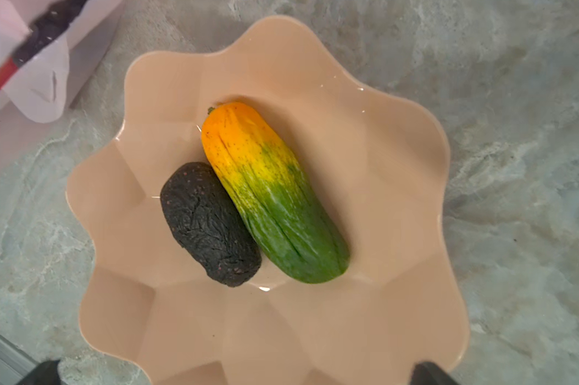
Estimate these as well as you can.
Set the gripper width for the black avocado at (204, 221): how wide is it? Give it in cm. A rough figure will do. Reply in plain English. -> In reality, the black avocado at (204, 221) is 4 cm wide.
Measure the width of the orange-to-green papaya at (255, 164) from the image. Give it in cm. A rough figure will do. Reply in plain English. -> A grasp on the orange-to-green papaya at (255, 164) requires a jaw opening of about 5 cm.
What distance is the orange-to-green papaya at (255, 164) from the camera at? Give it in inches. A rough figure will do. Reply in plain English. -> The orange-to-green papaya at (255, 164) has a depth from the camera of 9 in.
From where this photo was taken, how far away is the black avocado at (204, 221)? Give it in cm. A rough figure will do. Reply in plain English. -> The black avocado at (204, 221) has a depth from the camera of 24 cm.
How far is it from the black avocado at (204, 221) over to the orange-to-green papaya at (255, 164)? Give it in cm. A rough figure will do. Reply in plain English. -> The black avocado at (204, 221) and the orange-to-green papaya at (255, 164) sit about 5 cm from each other.
